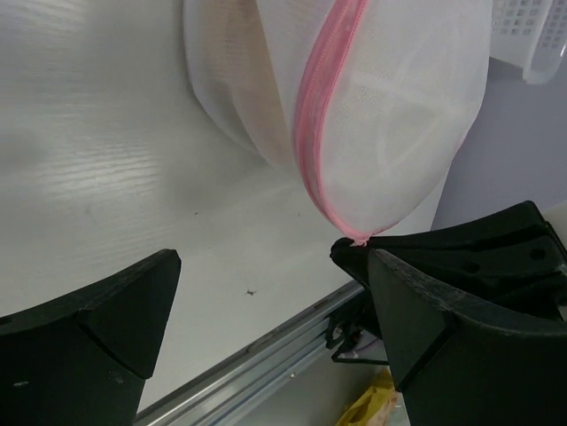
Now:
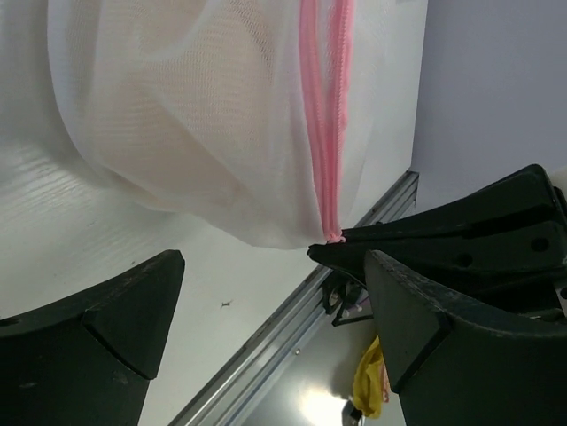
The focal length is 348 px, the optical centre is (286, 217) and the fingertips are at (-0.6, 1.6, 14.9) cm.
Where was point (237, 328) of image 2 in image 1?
[251, 323]
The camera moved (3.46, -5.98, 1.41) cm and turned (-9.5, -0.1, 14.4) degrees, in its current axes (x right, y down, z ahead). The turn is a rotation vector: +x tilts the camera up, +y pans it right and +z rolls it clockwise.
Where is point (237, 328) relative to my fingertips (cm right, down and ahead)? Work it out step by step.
Match in image 1: (251, 323)
Lens distortion: small
Corrected for the turn = (251, 323) rotated by (9.5, 0.1, -14.4) degrees = (272, 268)
Disparity in y = 268 - 328 = -60 px
Pixels from centre = 268 - 217 = 51 px
Depth = (focal length * move down - pixels from centre * move ahead) / disparity = (348 * (-5.98) - 51 * 1.41) / (-60) = (-2081.04 - 71.91) / (-60) = -2152.95 / (-60) = 35.9 cm
Right of the camera = (x - centre x) * depth / focal length = (237 - 286) * 35.9 / 348 = -5.1 cm
Down from the camera = (y - centre y) * depth / focal length = (328 - 217) * 35.9 / 348 = 11.5 cm
Offset = (right, down, depth) - fingertips = (-5.1, 11.5, 35.9) - (-0.6, 1.6, 14.9) = (-4.5, 9.9, 21.0) cm
Between the fingers? no
